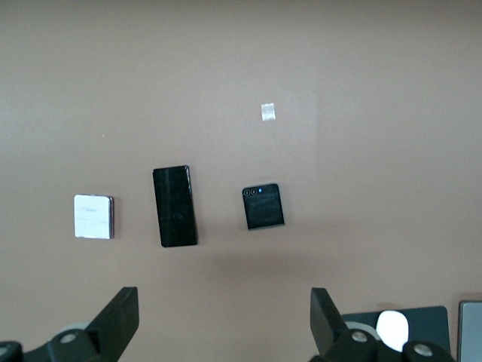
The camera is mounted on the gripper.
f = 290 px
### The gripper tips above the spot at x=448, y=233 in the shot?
No.

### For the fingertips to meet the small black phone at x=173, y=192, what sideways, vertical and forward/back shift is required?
12.6 centimeters to the left, 1.0 centimeters up and 40.5 centimeters forward from the fingertips.

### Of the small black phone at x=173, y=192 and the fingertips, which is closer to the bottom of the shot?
The fingertips are nearer the bottom of the shot than the small black phone at x=173, y=192.

